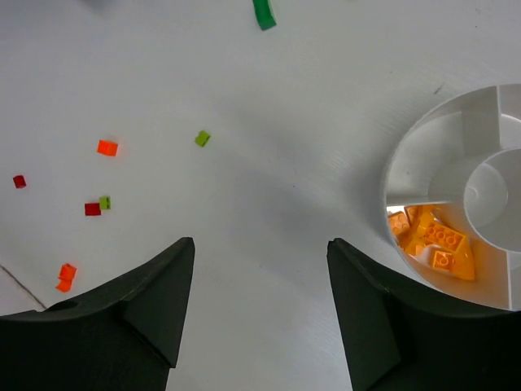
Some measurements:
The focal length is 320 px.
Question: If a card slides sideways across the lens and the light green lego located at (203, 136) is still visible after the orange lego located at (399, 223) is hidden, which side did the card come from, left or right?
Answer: Right

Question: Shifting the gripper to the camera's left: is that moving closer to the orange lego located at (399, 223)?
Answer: No

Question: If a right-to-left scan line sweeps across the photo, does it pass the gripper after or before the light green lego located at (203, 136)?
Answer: Before

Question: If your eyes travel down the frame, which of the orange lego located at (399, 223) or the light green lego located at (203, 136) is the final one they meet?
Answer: The orange lego

